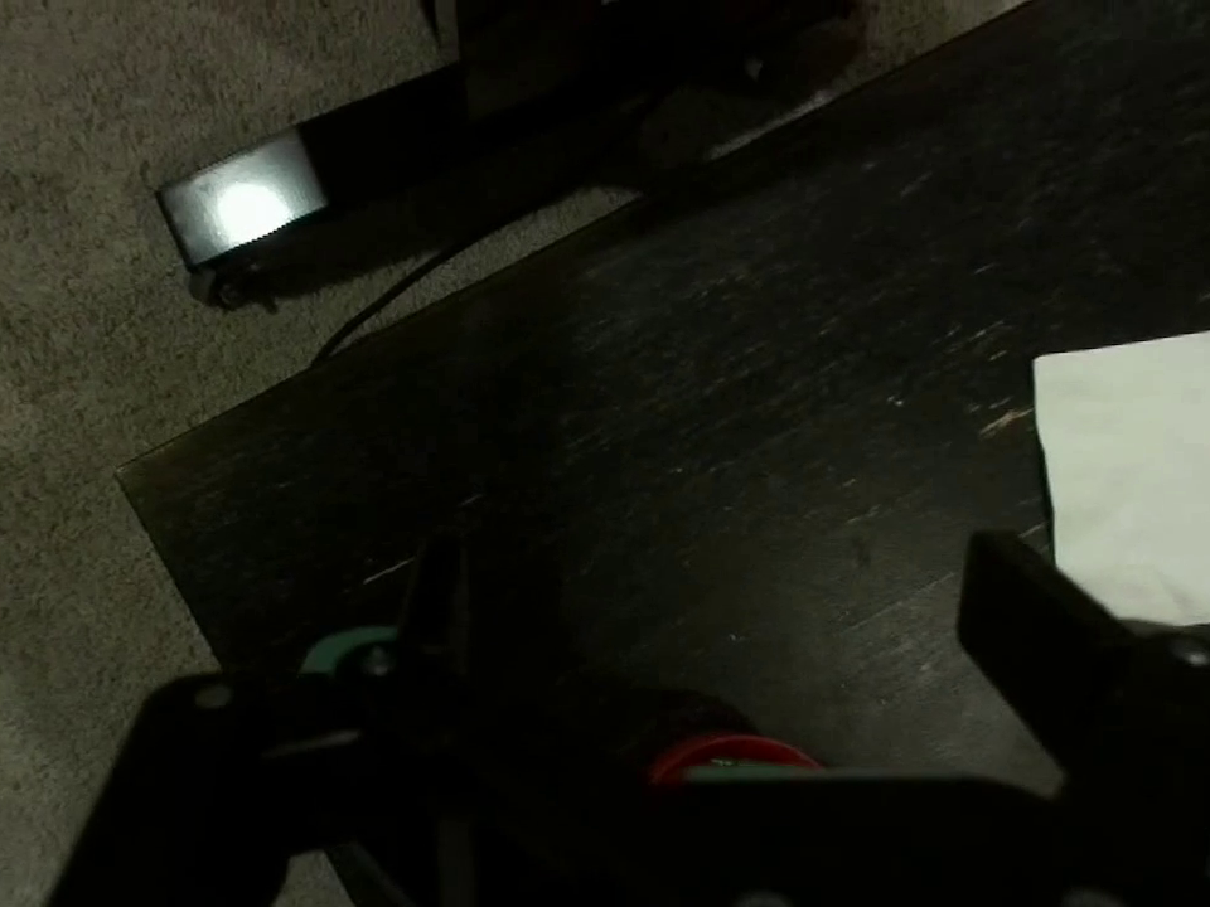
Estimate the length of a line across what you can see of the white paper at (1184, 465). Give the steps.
Actual size ≈ 16.7 cm
Endpoints: (1167, 338), (1207, 623)
Size in the image = √((1207 − 1167)² + (623 − 338)²) = 288 px
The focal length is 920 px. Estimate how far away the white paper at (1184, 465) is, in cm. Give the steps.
Distance = focal length × actual size ÷ size in the image = 920 × 16.7 ÷ 288 = 53.3 cm
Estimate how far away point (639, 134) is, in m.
1.01
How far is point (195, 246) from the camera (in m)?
0.88
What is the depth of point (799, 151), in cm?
51.2
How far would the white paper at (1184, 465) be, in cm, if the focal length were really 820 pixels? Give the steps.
Distance = focal length × actual size ÷ size in the image = 820 × 16.7 ÷ 288 = 47.5 cm
